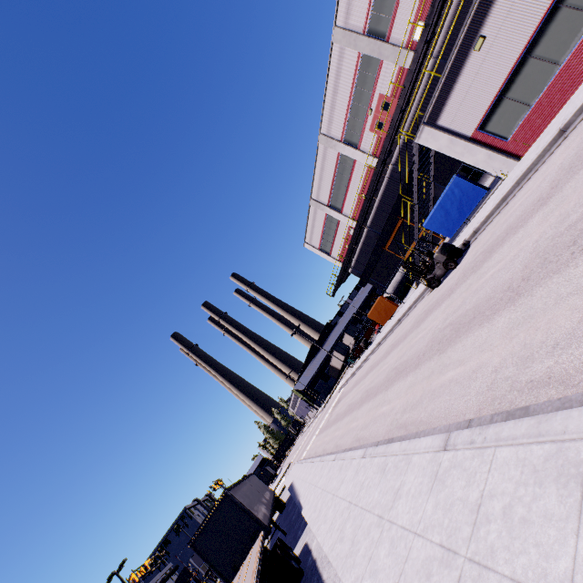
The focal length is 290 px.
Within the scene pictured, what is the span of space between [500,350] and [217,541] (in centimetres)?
1543

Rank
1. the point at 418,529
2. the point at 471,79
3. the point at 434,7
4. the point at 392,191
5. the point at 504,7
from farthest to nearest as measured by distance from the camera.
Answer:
the point at 392,191 → the point at 434,7 → the point at 471,79 → the point at 504,7 → the point at 418,529

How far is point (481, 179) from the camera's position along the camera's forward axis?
23.0 m

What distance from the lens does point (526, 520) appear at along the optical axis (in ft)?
8.73

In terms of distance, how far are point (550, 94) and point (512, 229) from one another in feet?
24.2

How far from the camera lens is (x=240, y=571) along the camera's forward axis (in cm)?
1054

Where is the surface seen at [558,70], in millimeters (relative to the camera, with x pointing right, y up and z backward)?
(10390, 8585, -11328)

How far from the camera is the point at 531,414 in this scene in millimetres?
3676

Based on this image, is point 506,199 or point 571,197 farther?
point 506,199

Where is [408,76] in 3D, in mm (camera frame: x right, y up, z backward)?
(7322, 13419, -18234)

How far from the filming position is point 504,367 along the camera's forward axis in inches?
199

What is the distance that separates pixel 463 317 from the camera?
8.81 meters

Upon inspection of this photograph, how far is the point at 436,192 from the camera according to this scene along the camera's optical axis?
25516mm

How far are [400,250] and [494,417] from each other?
30.3m

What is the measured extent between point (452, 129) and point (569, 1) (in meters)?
5.22

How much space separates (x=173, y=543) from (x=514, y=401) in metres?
97.1

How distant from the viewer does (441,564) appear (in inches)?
131

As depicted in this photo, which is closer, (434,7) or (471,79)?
(471,79)

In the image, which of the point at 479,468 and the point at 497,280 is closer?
the point at 479,468

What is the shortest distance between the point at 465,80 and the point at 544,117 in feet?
12.1

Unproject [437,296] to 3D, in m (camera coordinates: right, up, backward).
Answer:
(7.33, -0.25, -14.61)

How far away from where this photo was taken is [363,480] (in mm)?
7742

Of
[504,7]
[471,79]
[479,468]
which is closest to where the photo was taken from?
[479,468]
